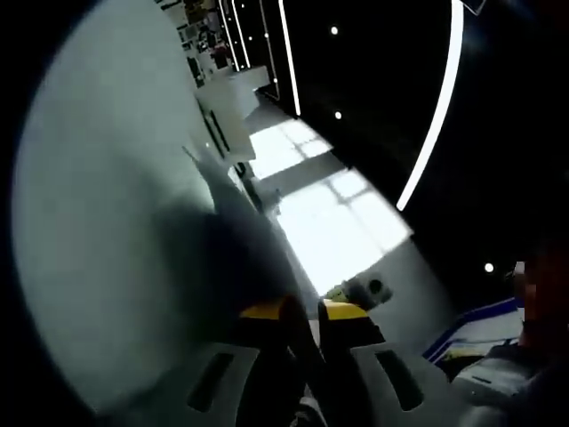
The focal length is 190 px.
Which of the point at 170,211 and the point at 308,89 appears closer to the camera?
the point at 170,211

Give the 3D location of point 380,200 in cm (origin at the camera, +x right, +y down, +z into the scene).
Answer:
(140.3, -22.9, 300.3)

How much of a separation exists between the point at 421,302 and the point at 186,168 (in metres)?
2.834

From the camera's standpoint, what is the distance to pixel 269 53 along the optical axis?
150.70 inches

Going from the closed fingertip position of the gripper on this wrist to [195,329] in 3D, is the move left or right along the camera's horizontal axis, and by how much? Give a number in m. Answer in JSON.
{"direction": "left", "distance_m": 0.059}

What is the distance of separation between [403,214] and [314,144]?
2417mm

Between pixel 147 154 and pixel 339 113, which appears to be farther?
pixel 339 113

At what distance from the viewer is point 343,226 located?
9.246 ft

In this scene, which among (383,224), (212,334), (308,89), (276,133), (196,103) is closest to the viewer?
(212,334)

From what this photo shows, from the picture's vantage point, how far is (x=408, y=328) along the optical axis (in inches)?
70.81

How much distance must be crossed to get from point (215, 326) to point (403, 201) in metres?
2.718

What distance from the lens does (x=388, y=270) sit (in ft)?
7.594

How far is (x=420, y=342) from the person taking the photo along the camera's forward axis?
165.3 centimetres

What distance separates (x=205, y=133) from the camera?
51.2 cm

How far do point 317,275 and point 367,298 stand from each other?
2.232 m

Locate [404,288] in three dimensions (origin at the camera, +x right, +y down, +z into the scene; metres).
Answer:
(1.430, 1.017, 2.125)

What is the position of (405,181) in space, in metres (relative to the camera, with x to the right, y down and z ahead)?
(1.726, -0.532, 2.657)

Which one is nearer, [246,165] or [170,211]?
[170,211]

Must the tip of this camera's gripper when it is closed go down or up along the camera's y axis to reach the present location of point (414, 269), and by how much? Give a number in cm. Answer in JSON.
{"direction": "down", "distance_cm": 75.4}

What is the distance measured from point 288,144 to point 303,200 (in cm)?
166.9

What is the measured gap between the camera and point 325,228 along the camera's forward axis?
283.8 centimetres

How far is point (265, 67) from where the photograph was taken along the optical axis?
4380 mm

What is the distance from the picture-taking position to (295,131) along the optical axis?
4.366 m

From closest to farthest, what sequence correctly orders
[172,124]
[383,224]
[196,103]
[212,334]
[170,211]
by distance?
[212,334], [170,211], [172,124], [196,103], [383,224]

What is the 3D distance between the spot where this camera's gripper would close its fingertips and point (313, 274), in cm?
247.7

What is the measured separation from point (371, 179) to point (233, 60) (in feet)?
21.307

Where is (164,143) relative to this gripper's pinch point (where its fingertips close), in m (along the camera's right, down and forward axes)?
(-0.146, -0.128, 0.033)
